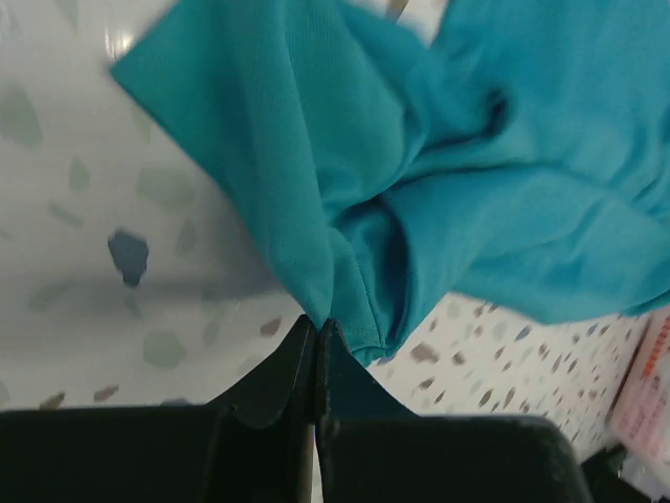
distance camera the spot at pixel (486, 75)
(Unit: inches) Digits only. 8.0
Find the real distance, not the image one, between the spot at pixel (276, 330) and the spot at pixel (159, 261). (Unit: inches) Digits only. 2.5
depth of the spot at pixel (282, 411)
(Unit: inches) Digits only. 2.6
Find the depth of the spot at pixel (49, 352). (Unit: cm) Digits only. 14.0
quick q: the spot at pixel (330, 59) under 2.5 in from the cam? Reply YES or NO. NO
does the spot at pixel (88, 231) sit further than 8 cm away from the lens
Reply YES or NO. YES
